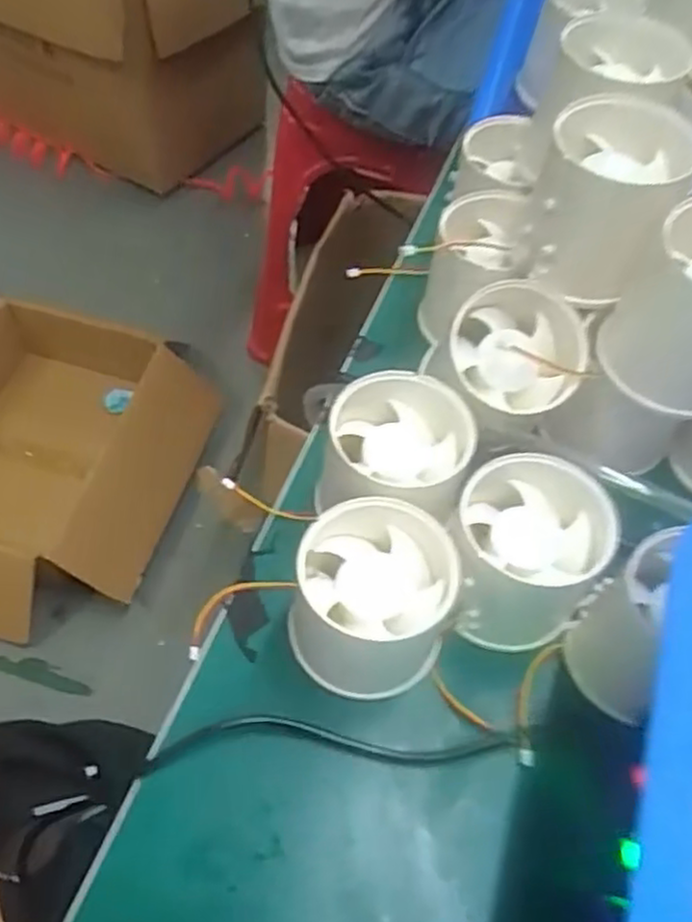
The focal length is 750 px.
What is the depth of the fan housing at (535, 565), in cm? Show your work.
Edges: (530, 452), (530, 651)
Real size ≈ 7.1 cm
Size in the image = 651 - 452 = 199 px
Distance from the camera = focal length · real size / size in the image = 750 · 7.1 / 199 = 26.8 cm
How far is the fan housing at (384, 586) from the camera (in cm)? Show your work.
Edges: (374, 496), (374, 701)
Real size ≈ 7.1 cm
Size in the image = 701 - 496 = 205 px
Distance from the camera = focal length · real size / size in the image = 750 · 7.1 / 205 = 26.0 cm
